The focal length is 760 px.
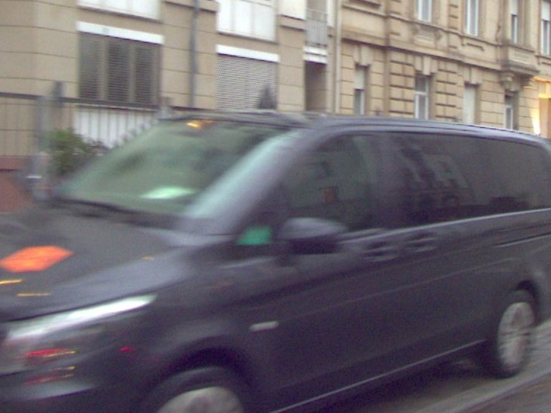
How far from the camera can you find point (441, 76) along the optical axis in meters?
24.4

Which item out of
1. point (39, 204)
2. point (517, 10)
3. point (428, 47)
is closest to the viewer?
point (39, 204)

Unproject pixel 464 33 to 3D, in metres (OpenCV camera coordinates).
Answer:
(6.50, -5.73, 25.73)

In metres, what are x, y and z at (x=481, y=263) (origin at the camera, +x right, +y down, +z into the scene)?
(1.41, 0.37, 5.21)

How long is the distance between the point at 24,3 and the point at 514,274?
38.6 ft

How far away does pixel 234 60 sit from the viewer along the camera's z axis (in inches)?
717

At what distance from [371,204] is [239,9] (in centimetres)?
1475

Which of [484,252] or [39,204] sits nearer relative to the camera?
[39,204]

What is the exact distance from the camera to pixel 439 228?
479 cm

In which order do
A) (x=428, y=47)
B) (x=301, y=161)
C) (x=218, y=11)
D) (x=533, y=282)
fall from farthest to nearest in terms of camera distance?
(x=428, y=47), (x=218, y=11), (x=533, y=282), (x=301, y=161)

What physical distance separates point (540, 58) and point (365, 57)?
11.5 meters

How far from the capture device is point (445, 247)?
4.90m

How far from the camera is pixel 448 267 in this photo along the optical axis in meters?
4.96

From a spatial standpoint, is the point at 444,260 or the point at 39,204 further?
the point at 444,260

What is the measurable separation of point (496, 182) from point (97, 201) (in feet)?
9.13

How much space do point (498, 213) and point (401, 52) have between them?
18.1 m

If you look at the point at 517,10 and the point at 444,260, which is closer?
the point at 444,260

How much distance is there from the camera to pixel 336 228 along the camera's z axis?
379 centimetres

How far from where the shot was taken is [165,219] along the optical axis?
3734mm

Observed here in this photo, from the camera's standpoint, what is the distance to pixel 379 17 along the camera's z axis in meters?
22.3

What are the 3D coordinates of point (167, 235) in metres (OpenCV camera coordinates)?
(-0.51, 0.13, 3.54)

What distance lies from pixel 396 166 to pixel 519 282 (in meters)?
2.04

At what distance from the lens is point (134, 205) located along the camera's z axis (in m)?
3.99
